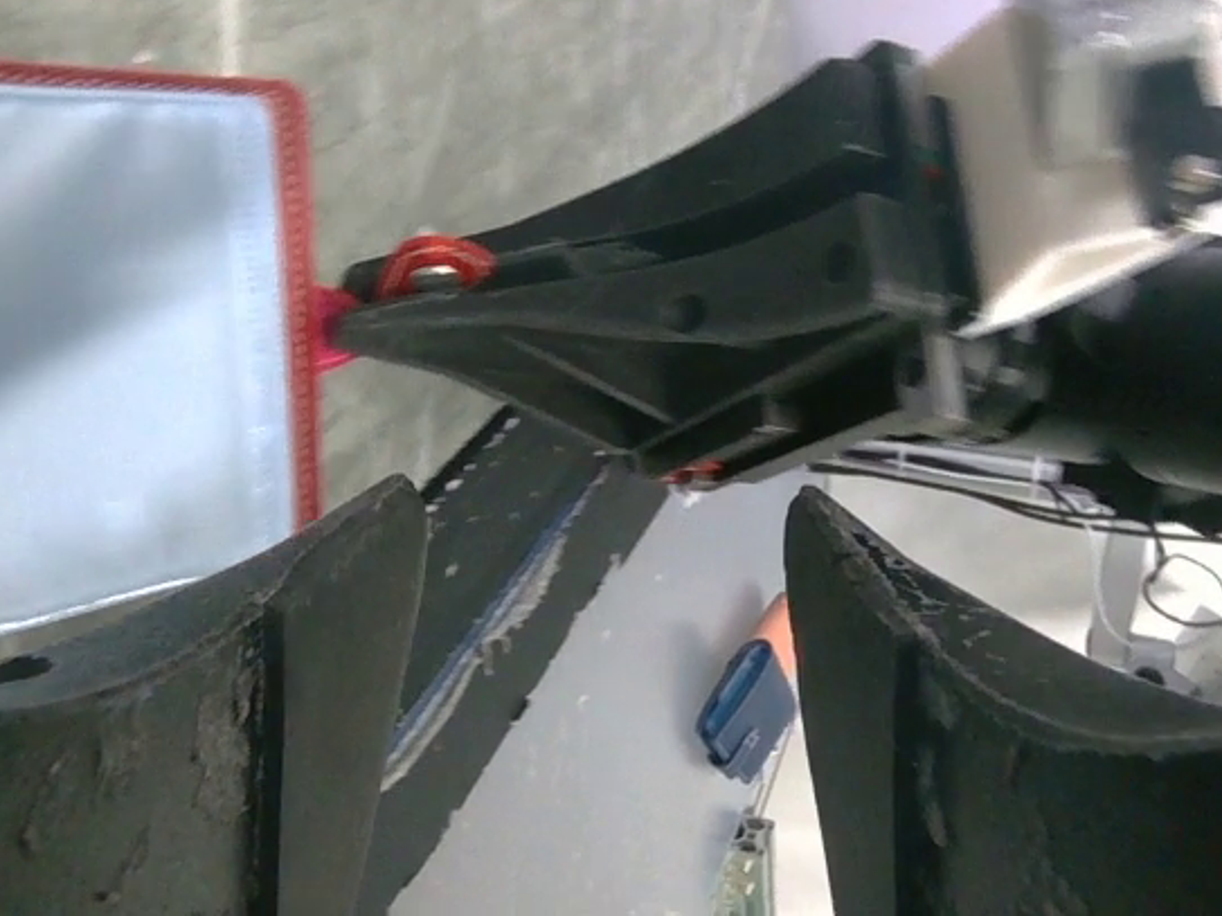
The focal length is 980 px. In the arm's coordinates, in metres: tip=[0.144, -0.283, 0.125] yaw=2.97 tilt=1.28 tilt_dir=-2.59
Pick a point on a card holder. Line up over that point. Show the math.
Card holder: pixel (3, 410)
Spot straight below the gripper: (137, 430)
Error right in the picture ≈ -0.021 m
Error up in the picture ≈ 0.008 m
Picture right, in the arm's axes = (cos(yaw), sin(yaw)) = (cos(2.97), sin(2.97)) = (-0.985, 0.171)
Picture up, in the arm's axes = (-sin(yaw), cos(yaw)) = (-0.171, -0.985)
Move = error right × picture right + error up × picture up = -0.021 × (-0.985, 0.171) + 0.008 × (-0.171, -0.985) = (0.019, -0.011) m
Goal = tip + move = (0.144, -0.283) + (0.019, -0.011) = (0.163, -0.294) m
Length of the move = √(0.019² + (-0.011)²) = 0.022 m
Lined up to begin with (within 0.02 m)? 0.022 ≥ 0.02, so no
